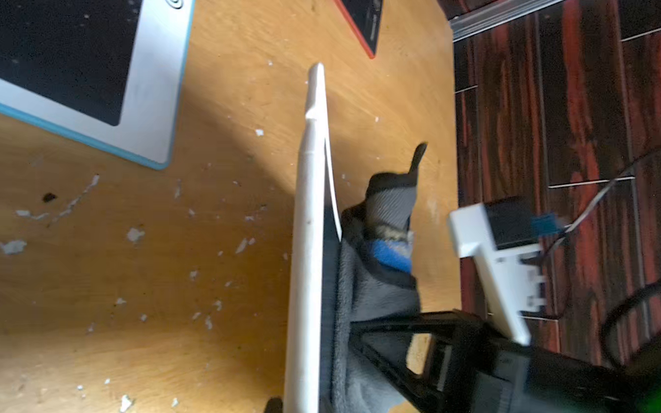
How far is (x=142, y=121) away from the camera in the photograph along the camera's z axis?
0.555 ft

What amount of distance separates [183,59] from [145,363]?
0.165 metres

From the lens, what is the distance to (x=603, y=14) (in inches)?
26.66

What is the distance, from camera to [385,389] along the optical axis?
0.768 ft

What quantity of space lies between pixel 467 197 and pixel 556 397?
1.912ft

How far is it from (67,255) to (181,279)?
0.195 ft

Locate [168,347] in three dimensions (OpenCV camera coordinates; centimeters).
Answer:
(-9.1, 7.5, 17.1)

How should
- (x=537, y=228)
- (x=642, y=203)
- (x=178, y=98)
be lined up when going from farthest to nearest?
1. (x=642, y=203)
2. (x=537, y=228)
3. (x=178, y=98)

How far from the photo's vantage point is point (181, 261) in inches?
7.19

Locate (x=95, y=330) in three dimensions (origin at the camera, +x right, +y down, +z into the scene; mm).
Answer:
(-112, 56, 142)

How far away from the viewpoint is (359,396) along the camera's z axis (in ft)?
0.755

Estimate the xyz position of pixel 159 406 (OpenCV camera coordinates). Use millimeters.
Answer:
(-93, 102, 164)

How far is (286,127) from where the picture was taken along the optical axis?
10.77 inches

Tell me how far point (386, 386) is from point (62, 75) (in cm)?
25.6

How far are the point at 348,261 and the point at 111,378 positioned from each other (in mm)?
153

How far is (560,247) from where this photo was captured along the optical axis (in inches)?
25.55

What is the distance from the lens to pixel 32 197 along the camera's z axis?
0.417ft

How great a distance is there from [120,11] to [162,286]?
0.138m

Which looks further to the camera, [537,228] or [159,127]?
[537,228]

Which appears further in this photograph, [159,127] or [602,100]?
[602,100]

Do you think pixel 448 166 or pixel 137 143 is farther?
pixel 448 166

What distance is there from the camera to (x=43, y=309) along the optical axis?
12.6 centimetres

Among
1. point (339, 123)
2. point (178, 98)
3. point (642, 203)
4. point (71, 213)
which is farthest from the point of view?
point (642, 203)
